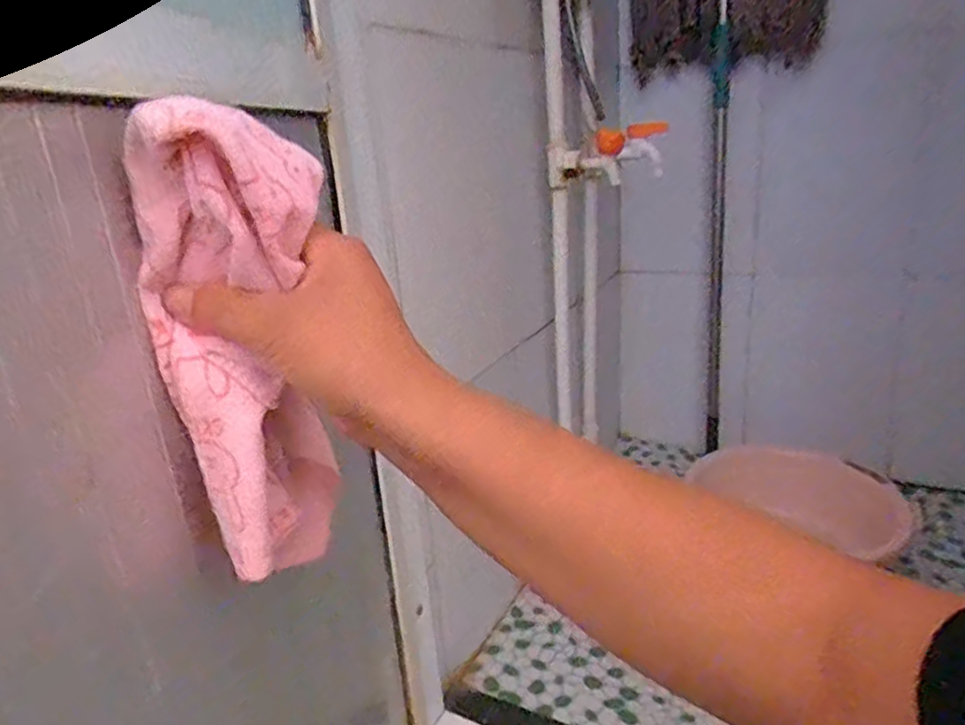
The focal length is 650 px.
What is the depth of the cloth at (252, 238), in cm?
28.4
